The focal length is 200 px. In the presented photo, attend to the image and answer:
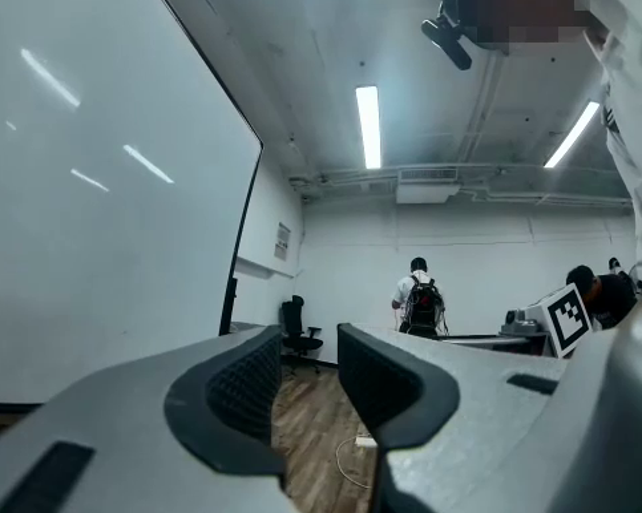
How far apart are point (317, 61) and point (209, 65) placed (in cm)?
188.5

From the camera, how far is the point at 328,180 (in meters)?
3.20

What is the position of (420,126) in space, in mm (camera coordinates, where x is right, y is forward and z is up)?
(1436, 2319, 1771)

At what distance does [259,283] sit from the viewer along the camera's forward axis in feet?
9.04

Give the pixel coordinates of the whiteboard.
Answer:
(40, 170)

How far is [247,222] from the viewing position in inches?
92.29

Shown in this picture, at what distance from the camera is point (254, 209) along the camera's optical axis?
2449 millimetres

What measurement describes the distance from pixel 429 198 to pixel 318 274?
7.858 feet

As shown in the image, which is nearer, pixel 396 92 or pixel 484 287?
pixel 396 92

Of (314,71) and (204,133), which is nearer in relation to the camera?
(204,133)

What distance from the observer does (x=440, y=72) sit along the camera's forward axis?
149.9cm

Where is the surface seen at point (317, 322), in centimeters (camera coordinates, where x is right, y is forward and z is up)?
(-6.3, 352.8, -116.8)

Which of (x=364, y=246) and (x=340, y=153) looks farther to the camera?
(x=364, y=246)

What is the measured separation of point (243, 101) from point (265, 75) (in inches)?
15.81

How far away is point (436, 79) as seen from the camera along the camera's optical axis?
1591 mm

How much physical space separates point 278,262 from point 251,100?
2.30 meters

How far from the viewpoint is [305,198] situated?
13.045 feet

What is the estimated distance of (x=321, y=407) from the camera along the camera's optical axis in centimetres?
196.8

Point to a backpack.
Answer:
(420, 303)
